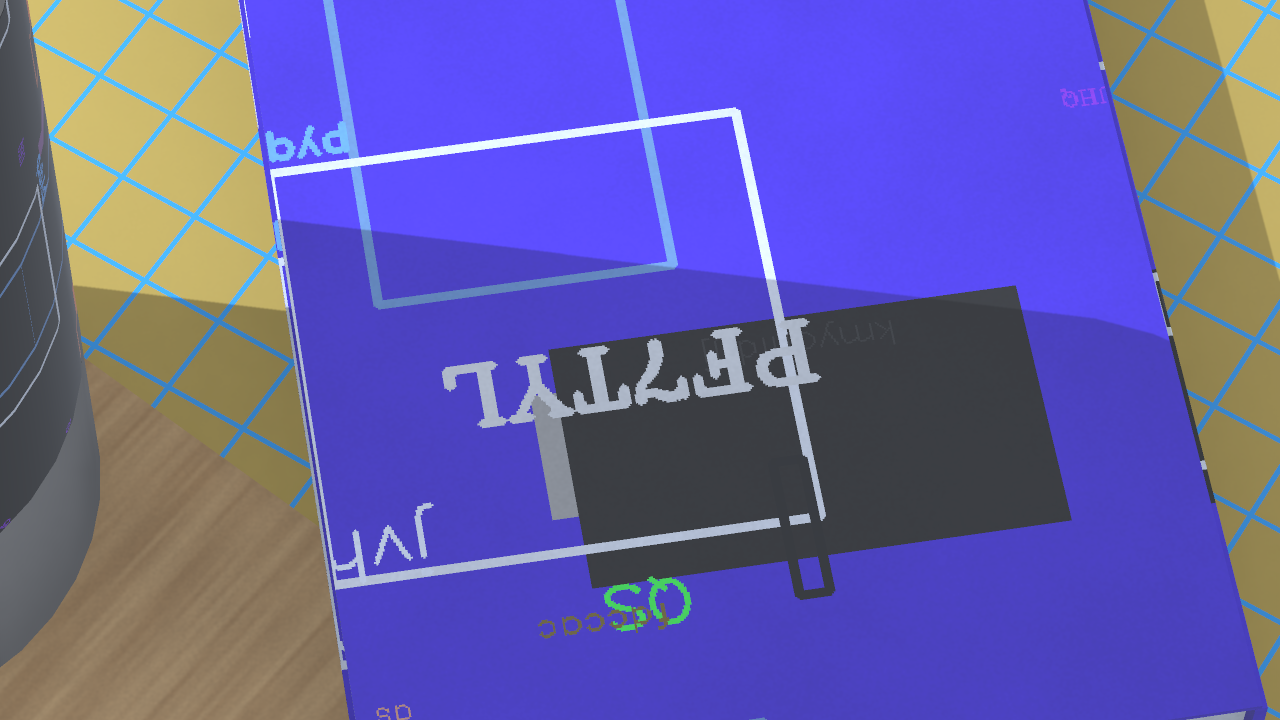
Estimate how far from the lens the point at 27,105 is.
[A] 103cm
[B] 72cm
[B]
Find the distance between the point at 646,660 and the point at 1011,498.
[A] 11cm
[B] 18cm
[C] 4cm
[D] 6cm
[D]
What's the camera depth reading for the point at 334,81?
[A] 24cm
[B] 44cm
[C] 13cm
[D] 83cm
[D]
